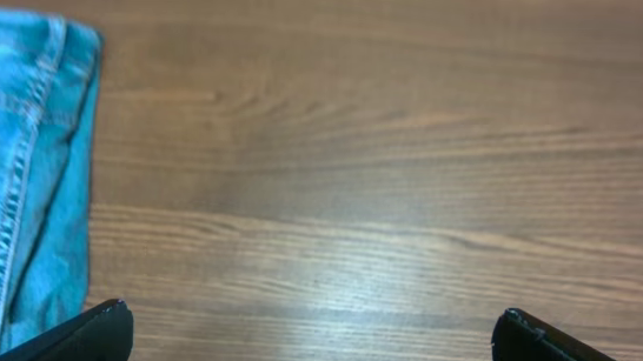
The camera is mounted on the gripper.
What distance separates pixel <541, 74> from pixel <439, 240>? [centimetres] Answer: About 23.4 centimetres, straight-line.
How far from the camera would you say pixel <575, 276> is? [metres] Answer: It's 0.325 metres away.
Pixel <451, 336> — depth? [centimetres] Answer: I'd say 29.5 centimetres.
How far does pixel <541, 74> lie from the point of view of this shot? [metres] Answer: Maybe 0.417 metres.
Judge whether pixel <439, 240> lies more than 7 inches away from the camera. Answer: yep
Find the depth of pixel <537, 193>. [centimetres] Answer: It's roughly 35.5 centimetres from the lens.
